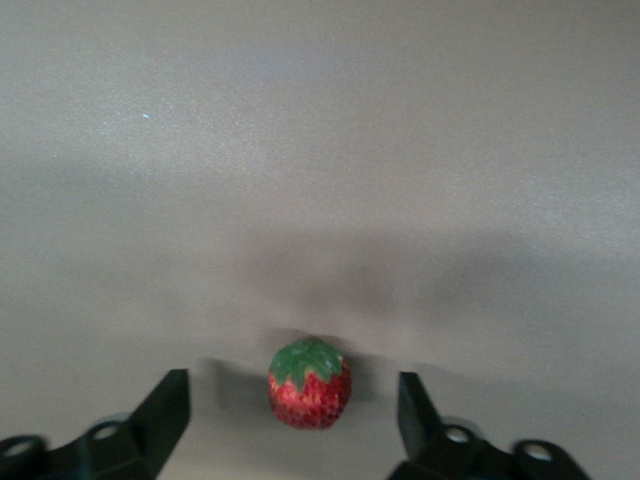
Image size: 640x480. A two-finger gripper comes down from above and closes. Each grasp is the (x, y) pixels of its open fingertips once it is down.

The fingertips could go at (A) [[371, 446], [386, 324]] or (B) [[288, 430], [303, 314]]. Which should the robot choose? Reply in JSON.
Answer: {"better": "B", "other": "misses"}

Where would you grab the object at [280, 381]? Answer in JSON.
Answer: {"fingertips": [[242, 366], [380, 385]]}

